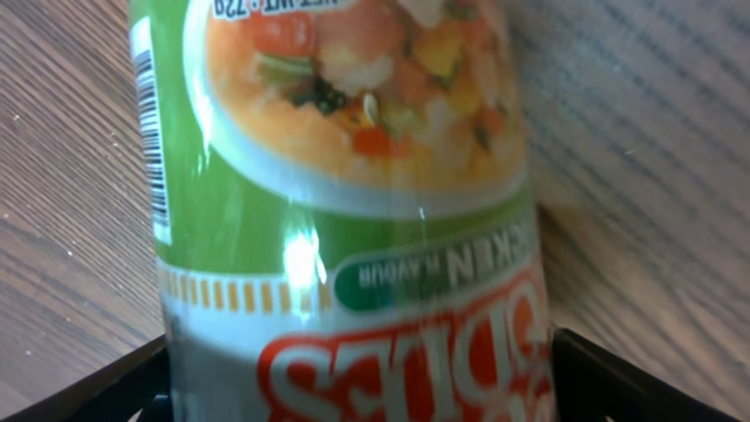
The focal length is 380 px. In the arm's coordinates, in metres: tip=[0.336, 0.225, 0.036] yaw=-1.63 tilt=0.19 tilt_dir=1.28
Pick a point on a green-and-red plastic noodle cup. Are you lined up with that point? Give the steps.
Green-and-red plastic noodle cup: pixel (350, 211)
Going straight down, the gripper lands at: (394, 264)
Offset right in the picture: about 0.001 m
Offset up in the picture: about 0.046 m
Picture right, in the arm's axes = (cos(yaw), sin(yaw)) = (cos(-1.63), sin(-1.63)) = (-0.059, -0.998)
Picture up, in the arm's axes = (-sin(yaw), cos(yaw)) = (0.998, -0.059)
Move = offset right * picture right + offset up * picture up = 0.001 * (-0.059, -0.998) + 0.046 * (0.998, -0.059) = (0.046, -0.004) m
New position = tip + move = (0.336, 0.225) + (0.046, -0.004) = (0.382, 0.221) m
Distance to move = sqrt(0.046^2 + (-0.004)^2) = 0.046 m
Lined up (within 0.02 m)? 0.046 >= 0.02, so no
